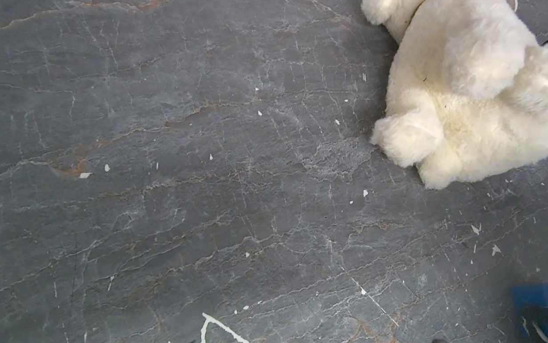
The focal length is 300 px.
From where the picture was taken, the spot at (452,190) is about 27.0 cm away.
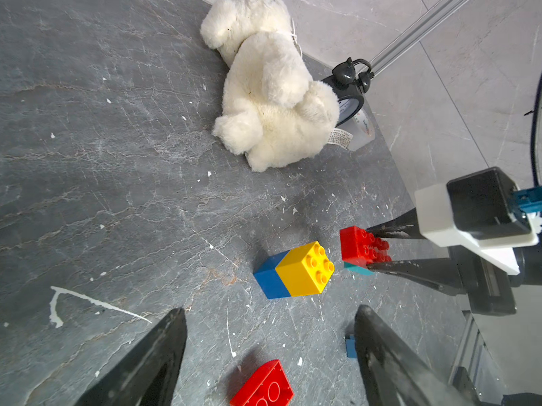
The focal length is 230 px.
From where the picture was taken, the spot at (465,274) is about 17.9 cm away.
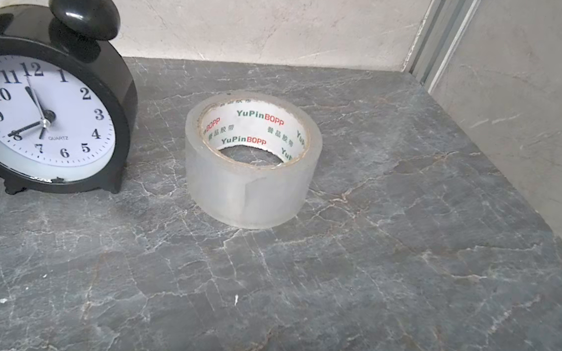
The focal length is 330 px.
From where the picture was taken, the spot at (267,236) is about 23.0 cm away.
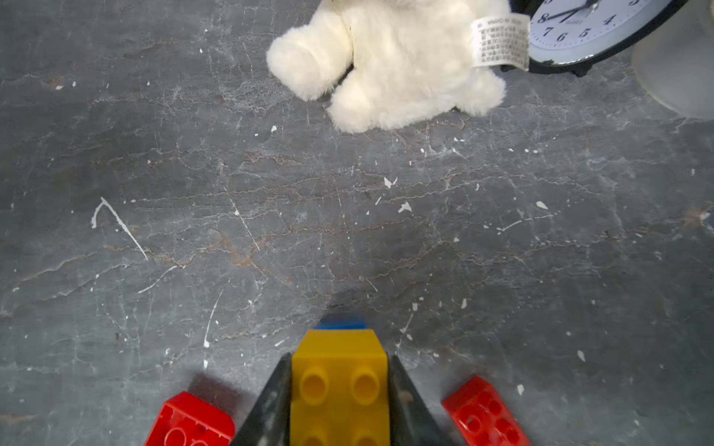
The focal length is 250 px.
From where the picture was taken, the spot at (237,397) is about 17.2 cm away.
